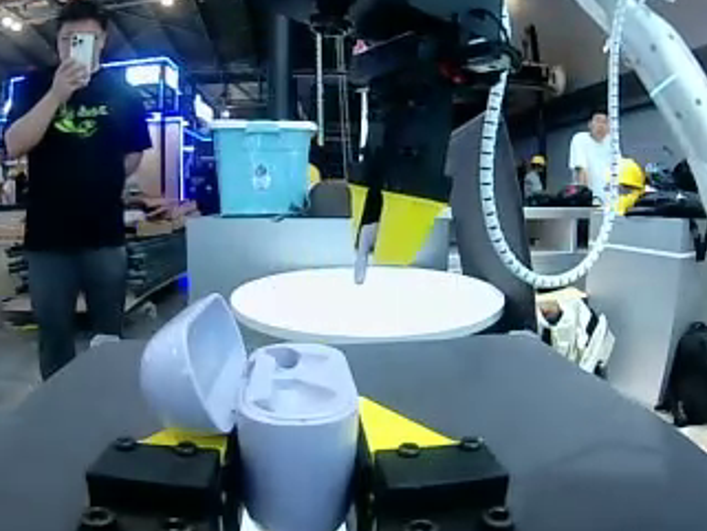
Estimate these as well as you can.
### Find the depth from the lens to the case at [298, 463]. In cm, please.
Depth: 9.0cm.

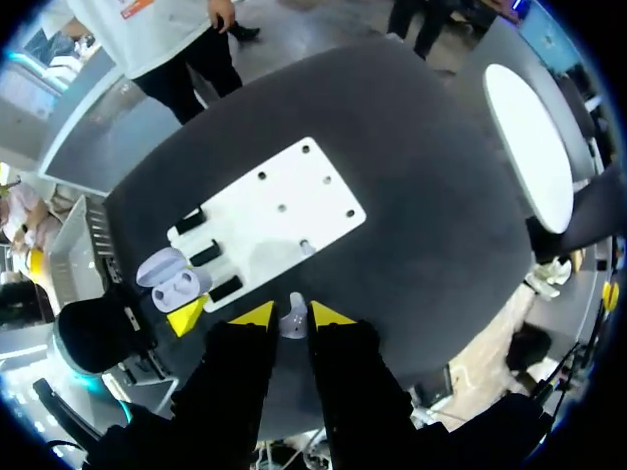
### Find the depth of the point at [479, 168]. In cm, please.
Depth: 31.4cm.

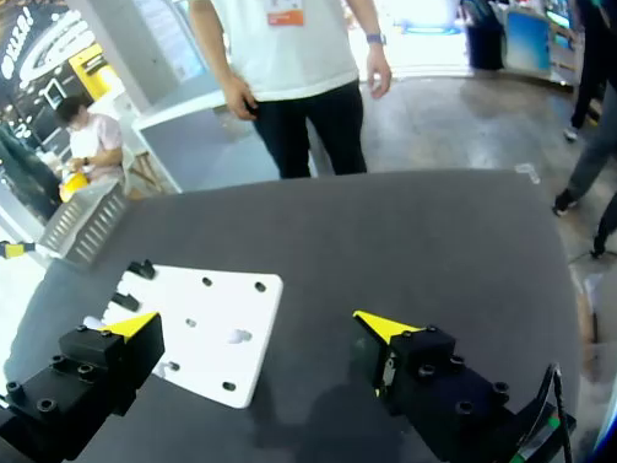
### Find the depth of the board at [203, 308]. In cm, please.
Depth: 29.8cm.

